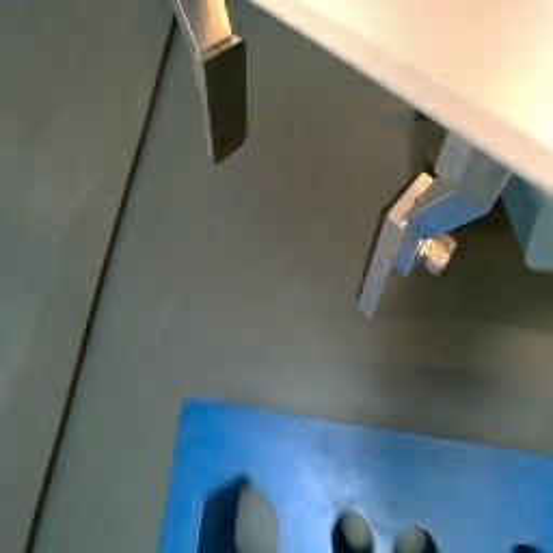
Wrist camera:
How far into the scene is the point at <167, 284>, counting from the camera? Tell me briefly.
Depth: 10.9 inches.

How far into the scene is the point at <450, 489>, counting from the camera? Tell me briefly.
Depth: 5.7 inches.

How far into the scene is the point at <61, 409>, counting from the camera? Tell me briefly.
Depth: 10.4 inches.

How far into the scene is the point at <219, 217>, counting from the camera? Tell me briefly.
Depth: 11.1 inches.

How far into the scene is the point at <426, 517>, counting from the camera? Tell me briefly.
Depth: 5.6 inches.

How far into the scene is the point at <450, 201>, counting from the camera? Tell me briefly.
Depth: 3.5 inches.

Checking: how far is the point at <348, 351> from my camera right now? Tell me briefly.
Estimated at 8.7 inches.

